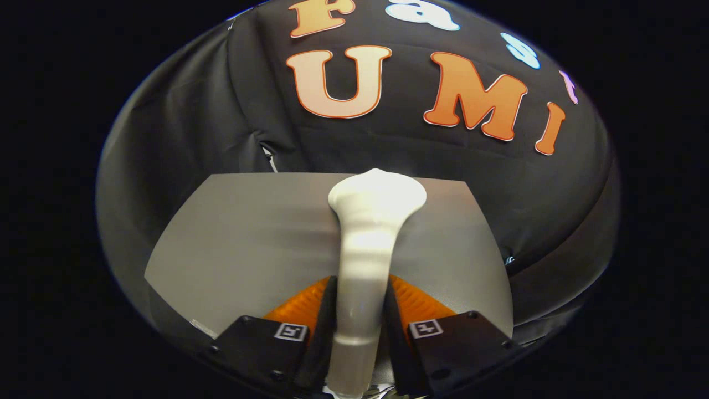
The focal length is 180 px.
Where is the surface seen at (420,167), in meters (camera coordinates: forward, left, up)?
(0.644, -0.228, 0.170)

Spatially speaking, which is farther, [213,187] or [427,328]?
[213,187]

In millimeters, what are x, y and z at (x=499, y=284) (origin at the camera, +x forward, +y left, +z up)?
(146, -165, -105)

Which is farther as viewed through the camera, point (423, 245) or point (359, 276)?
point (423, 245)

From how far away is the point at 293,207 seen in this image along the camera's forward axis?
0.229 m

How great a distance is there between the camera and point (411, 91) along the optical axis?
444mm

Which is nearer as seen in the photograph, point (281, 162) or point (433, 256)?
point (433, 256)

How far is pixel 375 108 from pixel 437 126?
219 mm

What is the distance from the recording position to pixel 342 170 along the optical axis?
756 millimetres

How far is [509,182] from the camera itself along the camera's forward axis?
0.563 m

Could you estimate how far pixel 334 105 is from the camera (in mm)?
538

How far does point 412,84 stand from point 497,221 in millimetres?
805

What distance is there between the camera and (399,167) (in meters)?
0.669

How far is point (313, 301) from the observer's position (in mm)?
103

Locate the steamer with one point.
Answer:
(365,244)

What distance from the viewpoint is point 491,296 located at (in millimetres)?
136

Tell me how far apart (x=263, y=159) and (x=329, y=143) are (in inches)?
14.57

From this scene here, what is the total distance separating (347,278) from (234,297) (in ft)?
0.432
